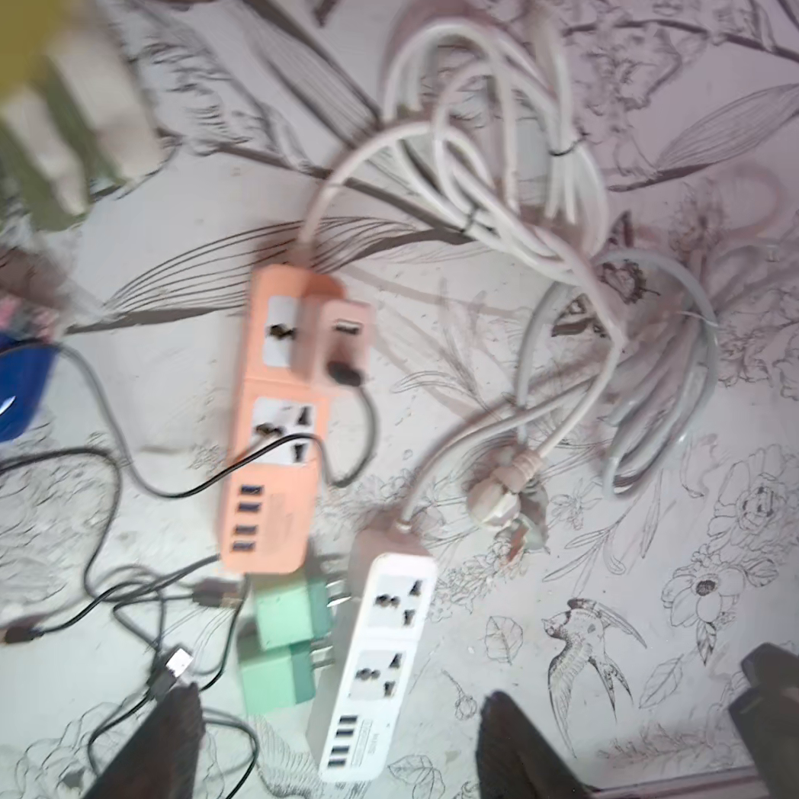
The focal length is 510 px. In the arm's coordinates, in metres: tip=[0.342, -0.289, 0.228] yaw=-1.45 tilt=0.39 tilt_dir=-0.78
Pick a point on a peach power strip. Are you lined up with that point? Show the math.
Peach power strip: at (270, 491)
Going straight down, the gripper lands at: (229, 447)
Offset right in the image ≈ 0.020 m
Offset up in the image ≈ -0.024 m
Image right, in the arm's axes = (cos(yaw), sin(yaw)) = (cos(-1.45), sin(-1.45)) = (0.121, -0.993)
Image up, in the arm's axes = (-sin(yaw), cos(yaw)) = (0.993, 0.121)
Move = offset right * image right + offset up * image up = 0.020 * (0.121, -0.993) + (-0.024) * (0.993, 0.121) = (-0.021, -0.023) m
New position = tip + move = (0.342, -0.289) + (-0.021, -0.023) = (0.321, -0.312) m
Length of the move = sqrt((-0.021)^2 + (-0.023)^2) = 0.031 m
Lined up (within 0.02 m)? 0.031 >= 0.02, so no
